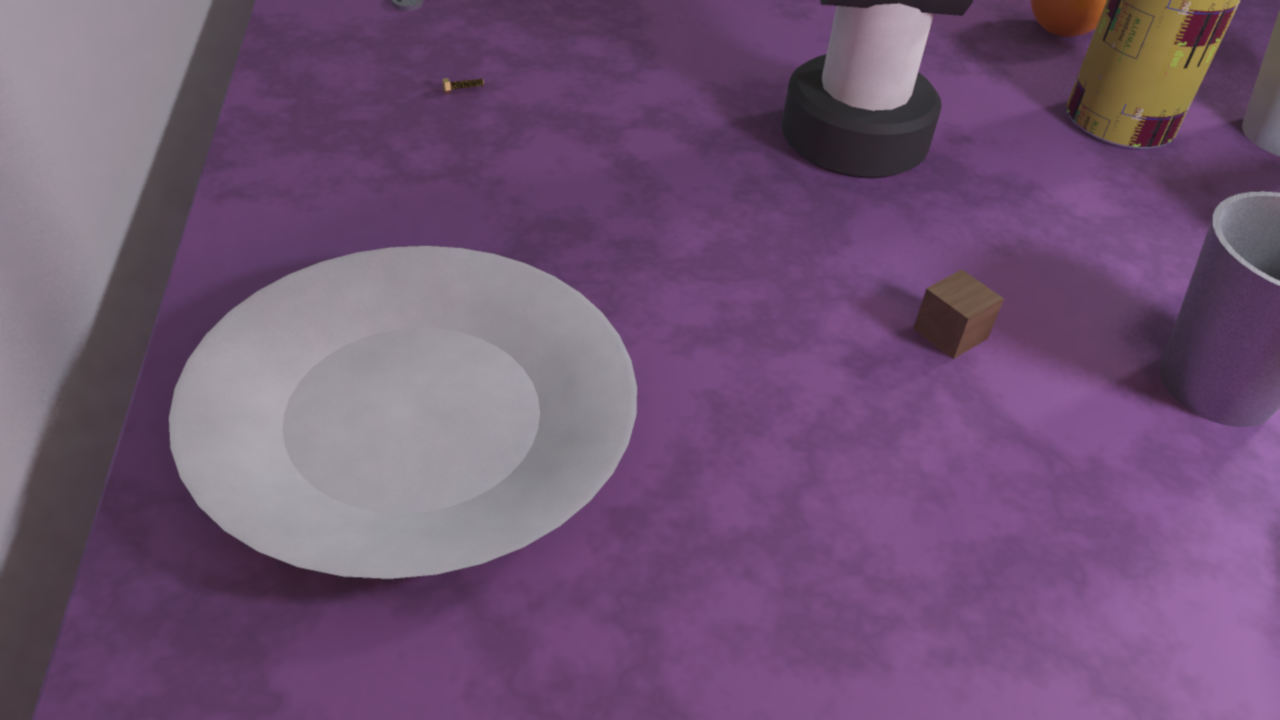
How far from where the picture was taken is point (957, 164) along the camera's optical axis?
626 mm

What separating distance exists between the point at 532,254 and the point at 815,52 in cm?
28.1

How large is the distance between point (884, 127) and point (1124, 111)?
0.158m

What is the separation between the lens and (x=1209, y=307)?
460mm

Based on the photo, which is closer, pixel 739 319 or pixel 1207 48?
pixel 739 319

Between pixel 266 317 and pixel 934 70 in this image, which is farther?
pixel 934 70

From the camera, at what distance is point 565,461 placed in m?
0.431

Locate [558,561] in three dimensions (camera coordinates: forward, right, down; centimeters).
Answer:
(41.1, -3.1, 7.6)

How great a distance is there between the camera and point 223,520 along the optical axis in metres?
0.390

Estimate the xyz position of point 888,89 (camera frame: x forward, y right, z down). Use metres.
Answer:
(0.588, 0.134, -0.146)

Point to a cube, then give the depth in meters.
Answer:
[957, 313], 0.494 meters

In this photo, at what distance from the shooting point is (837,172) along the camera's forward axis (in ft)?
1.993

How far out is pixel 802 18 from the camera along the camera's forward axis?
0.744 meters

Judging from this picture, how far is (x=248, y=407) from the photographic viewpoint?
0.443 meters

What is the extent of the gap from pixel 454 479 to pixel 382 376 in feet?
0.218

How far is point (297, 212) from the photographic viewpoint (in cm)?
55.2

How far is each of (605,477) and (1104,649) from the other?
0.194 meters

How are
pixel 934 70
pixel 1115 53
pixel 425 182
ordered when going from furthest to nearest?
pixel 934 70 > pixel 1115 53 > pixel 425 182
